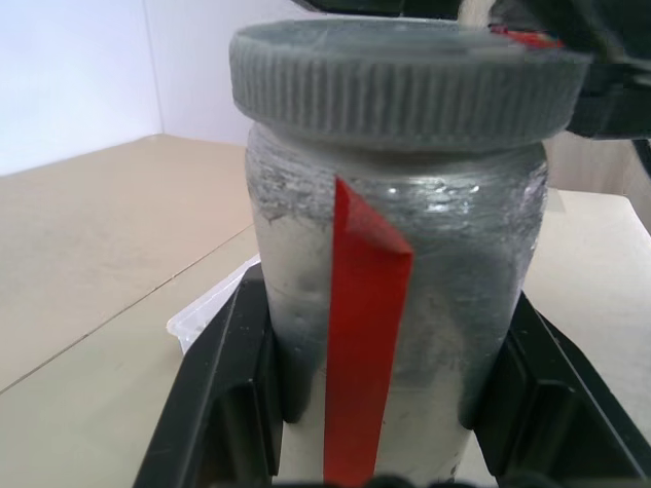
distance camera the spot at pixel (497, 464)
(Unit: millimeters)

68

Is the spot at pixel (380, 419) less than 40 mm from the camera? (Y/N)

N

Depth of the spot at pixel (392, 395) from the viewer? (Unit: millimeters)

62

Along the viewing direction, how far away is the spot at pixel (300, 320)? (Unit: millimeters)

61

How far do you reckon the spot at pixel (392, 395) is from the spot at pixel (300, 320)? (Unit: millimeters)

18

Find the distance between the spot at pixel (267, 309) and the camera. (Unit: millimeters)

70

